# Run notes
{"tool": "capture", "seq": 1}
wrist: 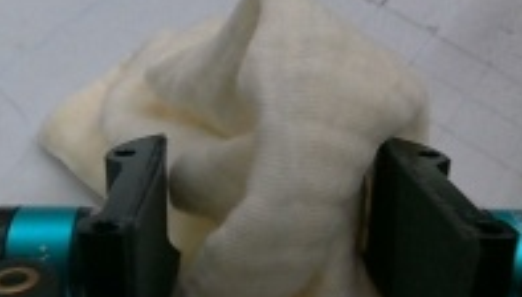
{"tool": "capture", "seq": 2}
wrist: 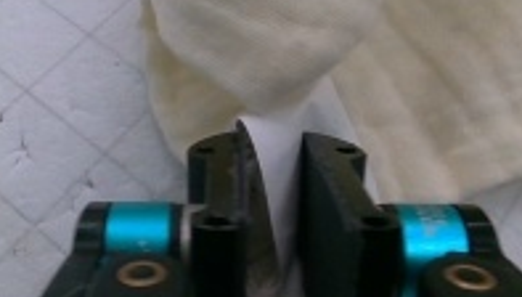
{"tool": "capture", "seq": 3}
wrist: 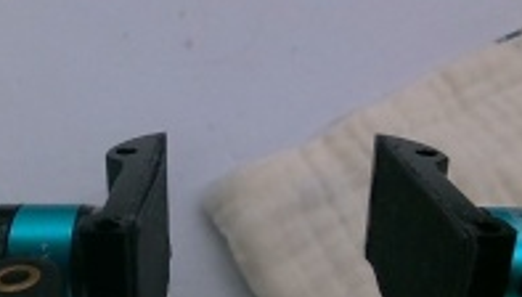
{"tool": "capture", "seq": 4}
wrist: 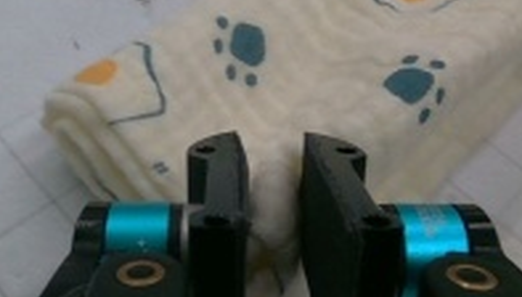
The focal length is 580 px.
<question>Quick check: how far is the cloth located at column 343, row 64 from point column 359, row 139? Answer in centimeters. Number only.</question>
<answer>2.7</answer>
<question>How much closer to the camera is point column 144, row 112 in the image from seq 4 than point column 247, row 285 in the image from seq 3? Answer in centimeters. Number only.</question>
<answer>3.2</answer>
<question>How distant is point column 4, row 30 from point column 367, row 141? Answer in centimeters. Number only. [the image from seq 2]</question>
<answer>8.6</answer>
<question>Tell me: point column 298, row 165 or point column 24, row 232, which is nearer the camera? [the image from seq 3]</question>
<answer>point column 24, row 232</answer>
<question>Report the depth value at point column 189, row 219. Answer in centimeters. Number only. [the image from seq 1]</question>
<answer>12.6</answer>
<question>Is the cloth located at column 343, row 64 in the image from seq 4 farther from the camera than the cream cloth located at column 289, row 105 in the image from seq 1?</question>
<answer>Yes</answer>
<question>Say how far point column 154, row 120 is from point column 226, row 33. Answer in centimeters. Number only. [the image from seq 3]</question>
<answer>4.1</answer>
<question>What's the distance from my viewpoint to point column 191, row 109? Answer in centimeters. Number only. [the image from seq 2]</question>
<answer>10.6</answer>
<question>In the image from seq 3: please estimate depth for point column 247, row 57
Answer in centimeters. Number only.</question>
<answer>17.2</answer>
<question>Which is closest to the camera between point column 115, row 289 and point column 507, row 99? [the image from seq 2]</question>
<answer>point column 115, row 289</answer>
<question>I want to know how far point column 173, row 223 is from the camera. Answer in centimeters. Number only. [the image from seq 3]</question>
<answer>13.6</answer>
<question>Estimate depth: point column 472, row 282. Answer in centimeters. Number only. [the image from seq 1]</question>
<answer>7.3</answer>
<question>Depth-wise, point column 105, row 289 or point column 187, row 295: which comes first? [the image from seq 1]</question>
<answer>point column 105, row 289</answer>
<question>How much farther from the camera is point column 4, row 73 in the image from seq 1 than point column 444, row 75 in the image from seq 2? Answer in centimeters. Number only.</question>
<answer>8.2</answer>
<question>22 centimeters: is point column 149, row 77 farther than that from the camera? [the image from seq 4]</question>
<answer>No</answer>
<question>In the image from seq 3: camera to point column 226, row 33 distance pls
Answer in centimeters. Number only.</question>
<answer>17.5</answer>
